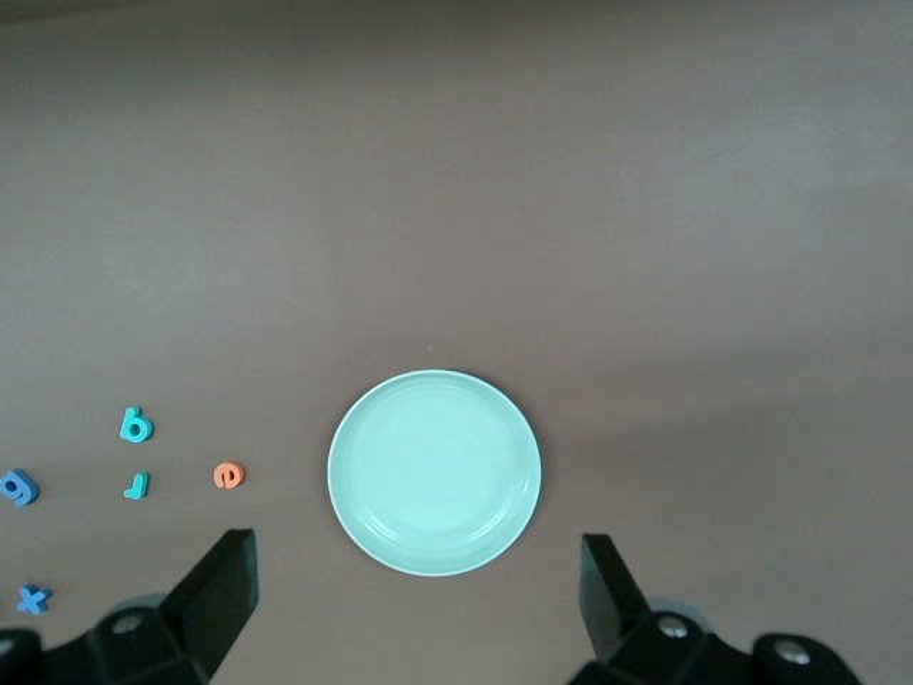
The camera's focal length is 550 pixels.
Question: How much further along its pointing direction must the tool tip go to reach the level of the blue plate at (432, 470)?
Answer: 36.1 cm.

Question: Gripper aimed at the blue plate at (432, 470), within 5 cm? True or false?
Answer: False.

